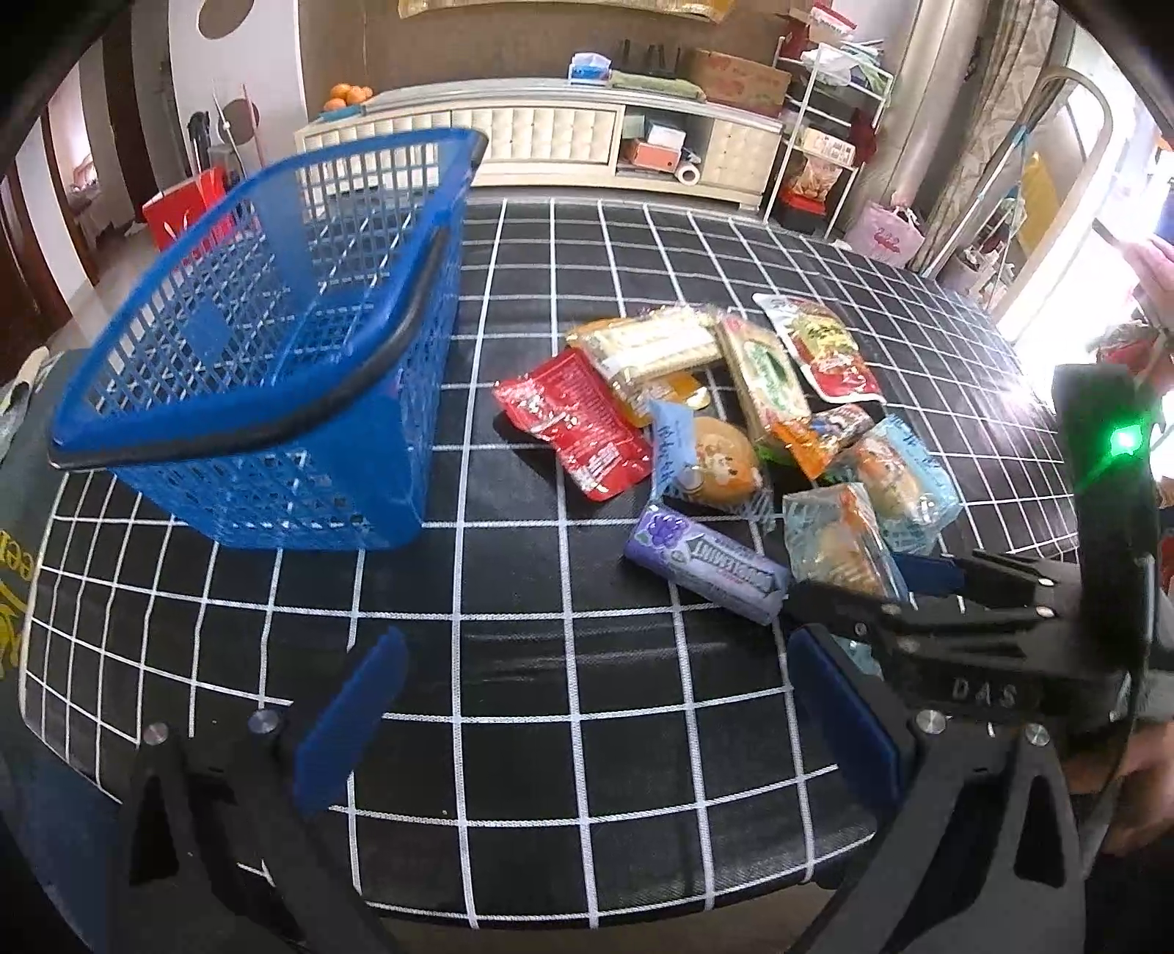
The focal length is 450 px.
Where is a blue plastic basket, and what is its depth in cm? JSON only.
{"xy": [291, 392], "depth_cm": 8.4}
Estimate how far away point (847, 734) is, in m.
0.071
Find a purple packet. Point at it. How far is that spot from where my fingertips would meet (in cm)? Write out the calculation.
Where the fingertips would meet: pixel (592, 609), depth ≈ 13.1 cm
Purple packet: pixel (670, 544), depth ≈ 19.3 cm
Ahead = object depth - fingertip depth = 19.3 - 13.1 = 6.2 cm
Right of the fingertips ≈ 3.3 cm
Down from the fingertips ≈ -1.2 cm
Distance = sqrt(ahead^2 + right^2 + down^2) = sqrt(6.2^2 + 3.3^2 + (-1.2)^2) = 7.1 cm
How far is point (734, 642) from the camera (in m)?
0.191
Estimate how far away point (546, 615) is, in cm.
19.0
